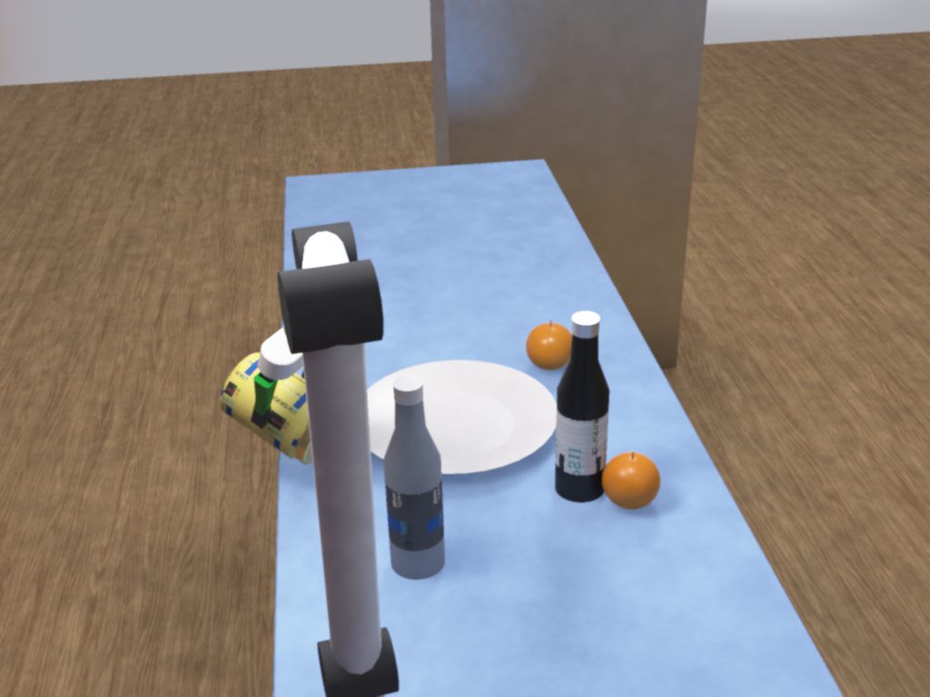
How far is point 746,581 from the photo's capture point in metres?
1.181

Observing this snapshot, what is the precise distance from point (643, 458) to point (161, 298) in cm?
236.1

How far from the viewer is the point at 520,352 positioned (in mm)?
1611

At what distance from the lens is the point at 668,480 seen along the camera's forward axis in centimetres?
133.7

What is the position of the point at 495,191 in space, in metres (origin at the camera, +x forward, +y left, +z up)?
(2.153, -0.059, 0.306)

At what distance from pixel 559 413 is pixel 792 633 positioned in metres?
0.340

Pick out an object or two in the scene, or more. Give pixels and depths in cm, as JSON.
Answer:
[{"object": "bottle", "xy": [413, 487], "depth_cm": 113.3}]

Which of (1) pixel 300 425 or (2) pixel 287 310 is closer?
(2) pixel 287 310

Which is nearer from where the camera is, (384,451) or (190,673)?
(384,451)

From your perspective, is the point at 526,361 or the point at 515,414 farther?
the point at 526,361

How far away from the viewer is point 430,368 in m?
1.542

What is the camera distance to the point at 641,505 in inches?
50.01

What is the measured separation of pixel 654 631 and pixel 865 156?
354.0cm

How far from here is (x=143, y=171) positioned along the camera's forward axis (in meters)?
4.265

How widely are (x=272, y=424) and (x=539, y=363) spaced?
0.423 m

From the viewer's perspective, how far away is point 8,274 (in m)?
3.500

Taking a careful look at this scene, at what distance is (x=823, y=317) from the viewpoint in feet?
10.293

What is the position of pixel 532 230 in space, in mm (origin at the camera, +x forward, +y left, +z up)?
(1985, -121, 211)
